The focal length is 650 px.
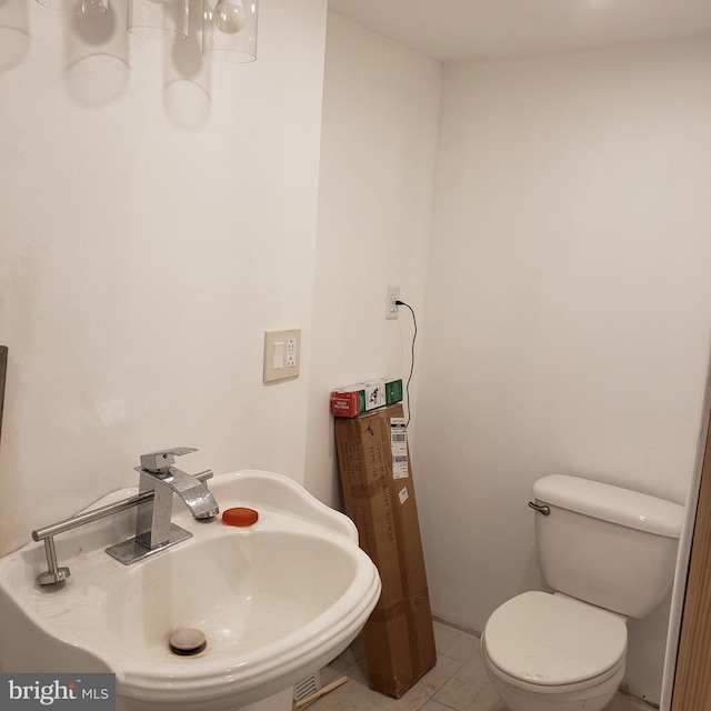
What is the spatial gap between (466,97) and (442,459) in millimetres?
1349

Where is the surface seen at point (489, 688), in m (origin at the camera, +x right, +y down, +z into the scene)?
(0.45, 1.13, 2.21)

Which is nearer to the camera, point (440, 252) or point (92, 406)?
point (92, 406)

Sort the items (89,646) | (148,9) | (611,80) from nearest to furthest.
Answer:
(89,646)
(148,9)
(611,80)

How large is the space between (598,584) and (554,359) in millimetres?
737

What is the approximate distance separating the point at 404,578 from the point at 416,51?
1819mm

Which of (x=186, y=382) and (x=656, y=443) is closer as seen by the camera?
(x=186, y=382)

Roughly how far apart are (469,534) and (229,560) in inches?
54.8

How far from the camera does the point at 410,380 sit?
252 cm

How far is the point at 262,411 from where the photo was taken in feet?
5.14

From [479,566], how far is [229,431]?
1402 mm

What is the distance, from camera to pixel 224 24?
3.98ft

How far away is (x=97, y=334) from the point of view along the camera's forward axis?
3.94 feet

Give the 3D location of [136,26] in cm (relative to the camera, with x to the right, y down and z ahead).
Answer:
(-39, -59, 116)

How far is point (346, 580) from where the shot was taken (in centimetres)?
125

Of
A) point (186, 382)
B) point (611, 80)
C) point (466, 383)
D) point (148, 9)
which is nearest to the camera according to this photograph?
point (148, 9)

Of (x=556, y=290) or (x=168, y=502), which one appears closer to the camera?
(x=168, y=502)

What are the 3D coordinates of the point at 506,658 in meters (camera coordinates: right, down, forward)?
(0.40, 0.81, 1.75)

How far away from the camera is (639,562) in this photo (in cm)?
195

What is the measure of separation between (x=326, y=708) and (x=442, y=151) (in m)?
1.96

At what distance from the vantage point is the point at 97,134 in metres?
1.15

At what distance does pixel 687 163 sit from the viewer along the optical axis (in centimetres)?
197

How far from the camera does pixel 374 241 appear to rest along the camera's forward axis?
2.23m
